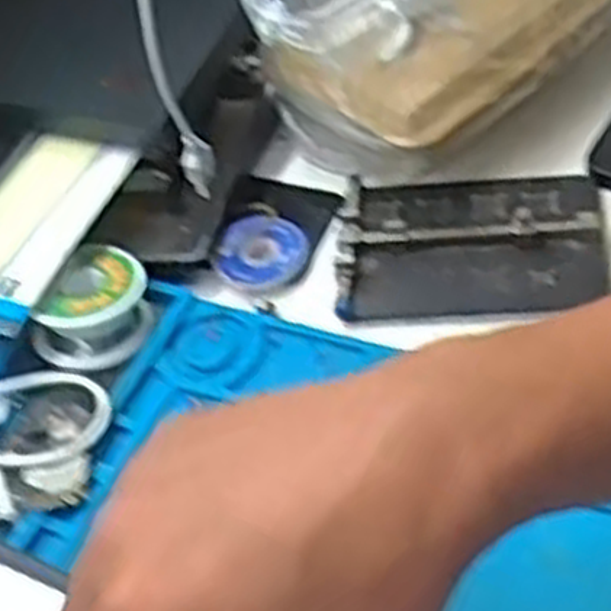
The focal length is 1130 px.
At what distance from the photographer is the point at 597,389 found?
1.008ft

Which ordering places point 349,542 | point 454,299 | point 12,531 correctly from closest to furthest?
1. point 349,542
2. point 12,531
3. point 454,299

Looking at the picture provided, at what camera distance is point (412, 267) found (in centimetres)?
54.4

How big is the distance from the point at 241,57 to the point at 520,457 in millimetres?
390

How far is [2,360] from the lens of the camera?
0.539m

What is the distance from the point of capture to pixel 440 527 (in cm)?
29.2

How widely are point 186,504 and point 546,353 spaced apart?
0.350 ft

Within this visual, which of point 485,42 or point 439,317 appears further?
point 485,42

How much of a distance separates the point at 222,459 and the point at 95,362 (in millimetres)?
244

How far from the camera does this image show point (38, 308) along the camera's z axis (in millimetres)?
525

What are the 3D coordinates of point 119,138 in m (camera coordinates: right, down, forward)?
(-0.089, -0.081, 0.557)

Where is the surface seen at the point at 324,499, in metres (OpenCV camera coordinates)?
(0.005, 0.049, 0.291)

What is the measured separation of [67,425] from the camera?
1.672 feet

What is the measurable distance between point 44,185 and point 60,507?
163 millimetres

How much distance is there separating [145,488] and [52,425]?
8.37 inches

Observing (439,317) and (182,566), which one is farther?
(439,317)

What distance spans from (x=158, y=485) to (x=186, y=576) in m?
0.030

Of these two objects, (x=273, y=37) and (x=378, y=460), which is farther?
(x=273, y=37)

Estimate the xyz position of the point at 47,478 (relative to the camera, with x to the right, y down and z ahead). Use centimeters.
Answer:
(-10.7, 7.2, 49.1)

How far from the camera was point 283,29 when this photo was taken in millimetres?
517

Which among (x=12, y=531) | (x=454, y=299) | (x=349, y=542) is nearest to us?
(x=349, y=542)

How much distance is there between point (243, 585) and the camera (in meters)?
0.285

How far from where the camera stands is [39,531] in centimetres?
48.2
